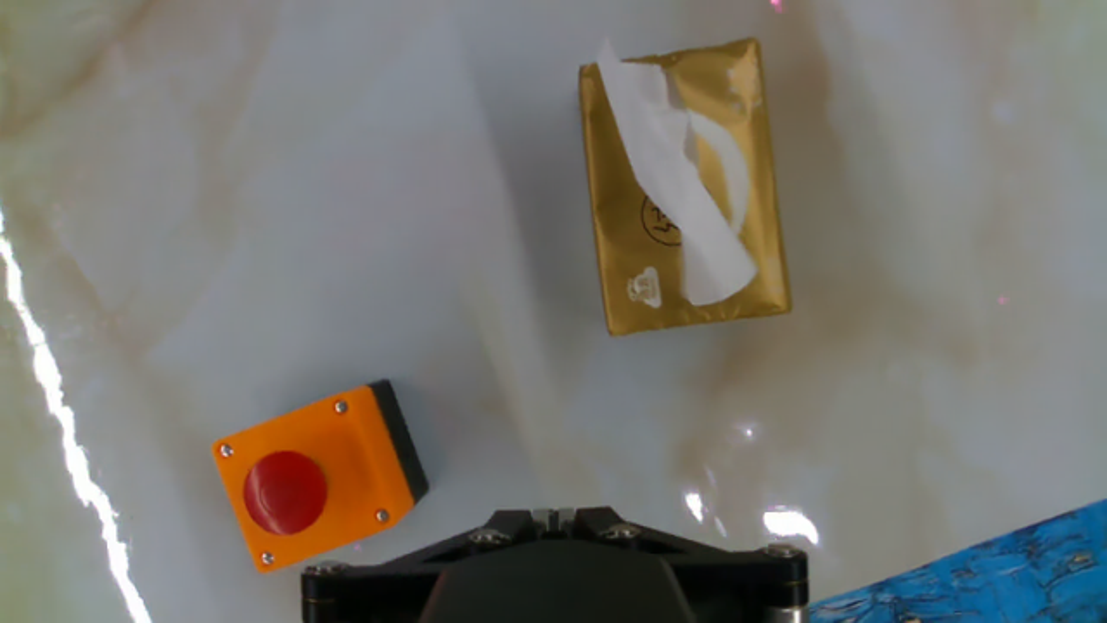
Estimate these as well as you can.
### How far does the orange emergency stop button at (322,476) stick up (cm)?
8.6 cm.

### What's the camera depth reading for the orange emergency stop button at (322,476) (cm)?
37.7 cm.

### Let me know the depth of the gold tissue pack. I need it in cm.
38.0 cm.

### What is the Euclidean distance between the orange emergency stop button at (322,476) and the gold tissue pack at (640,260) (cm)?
18.6 cm.

